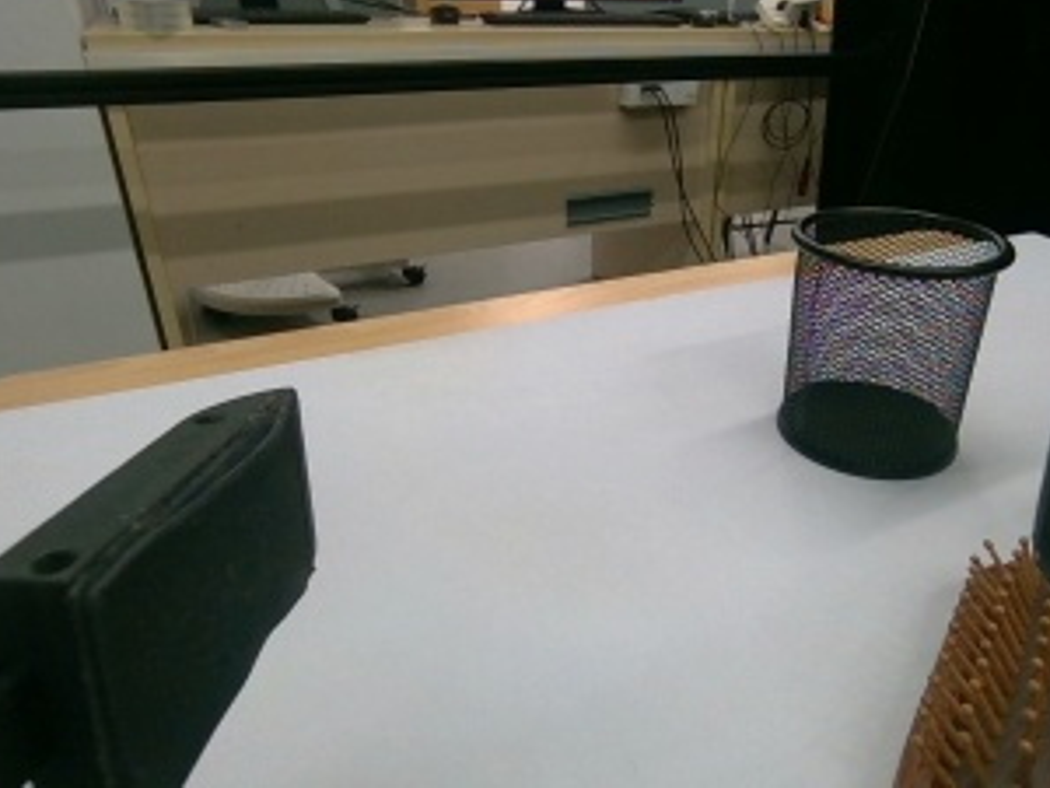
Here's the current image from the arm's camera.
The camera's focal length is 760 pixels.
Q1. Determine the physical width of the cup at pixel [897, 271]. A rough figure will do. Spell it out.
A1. Seven centimetres

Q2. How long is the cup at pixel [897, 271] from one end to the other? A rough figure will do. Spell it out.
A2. Twelve centimetres

